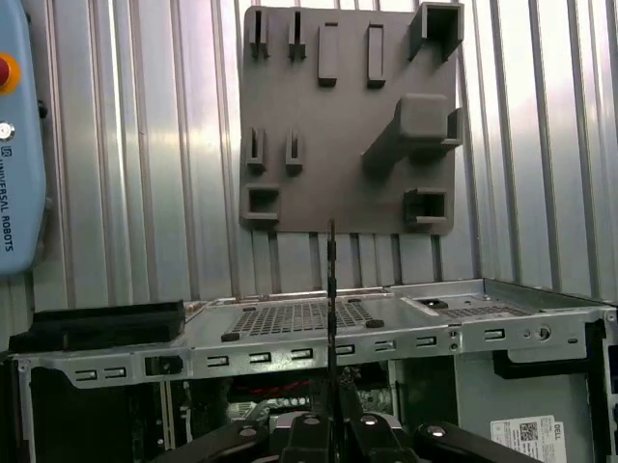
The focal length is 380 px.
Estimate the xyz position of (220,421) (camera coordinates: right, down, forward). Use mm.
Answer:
(-78, 165, 340)

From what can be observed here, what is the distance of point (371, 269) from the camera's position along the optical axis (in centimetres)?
37.3

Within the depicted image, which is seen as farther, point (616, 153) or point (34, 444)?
point (616, 153)

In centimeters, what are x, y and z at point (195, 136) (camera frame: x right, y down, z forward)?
(-10.8, -9.7, 36.8)

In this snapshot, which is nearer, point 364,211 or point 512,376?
point 512,376

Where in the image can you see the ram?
(331, 289)

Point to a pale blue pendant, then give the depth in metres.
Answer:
(18, 155), 0.322 metres

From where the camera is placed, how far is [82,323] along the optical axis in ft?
0.743

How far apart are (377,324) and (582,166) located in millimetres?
312

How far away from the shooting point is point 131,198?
36.5 cm

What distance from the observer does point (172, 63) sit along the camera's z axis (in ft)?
1.208

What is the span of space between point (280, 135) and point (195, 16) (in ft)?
0.476

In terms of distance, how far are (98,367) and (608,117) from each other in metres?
0.489

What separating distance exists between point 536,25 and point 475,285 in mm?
270

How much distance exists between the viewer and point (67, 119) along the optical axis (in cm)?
36.4

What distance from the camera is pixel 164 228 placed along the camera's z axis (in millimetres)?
366

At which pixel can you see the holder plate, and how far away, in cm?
[348, 115], 36.7 cm

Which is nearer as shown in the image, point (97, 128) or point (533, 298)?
point (533, 298)

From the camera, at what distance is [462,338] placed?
20.4cm

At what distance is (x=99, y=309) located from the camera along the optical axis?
234 millimetres
